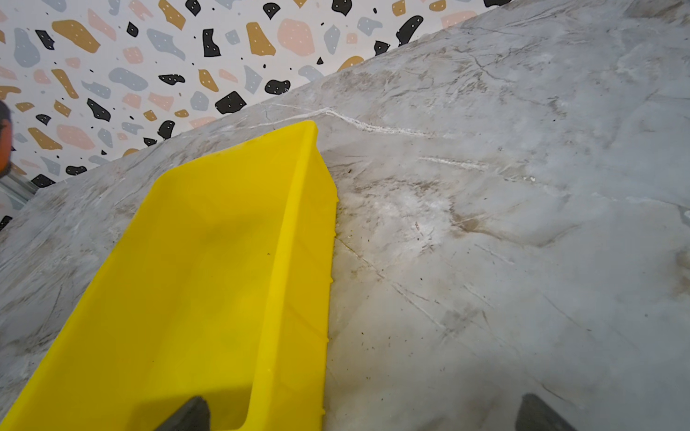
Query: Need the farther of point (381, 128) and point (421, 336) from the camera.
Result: point (381, 128)
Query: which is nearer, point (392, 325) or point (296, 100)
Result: point (392, 325)
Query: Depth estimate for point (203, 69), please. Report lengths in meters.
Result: 0.588
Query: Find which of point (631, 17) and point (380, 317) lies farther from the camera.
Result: point (631, 17)
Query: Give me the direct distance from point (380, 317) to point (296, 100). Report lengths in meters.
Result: 0.404
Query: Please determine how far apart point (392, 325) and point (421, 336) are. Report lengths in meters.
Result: 0.021
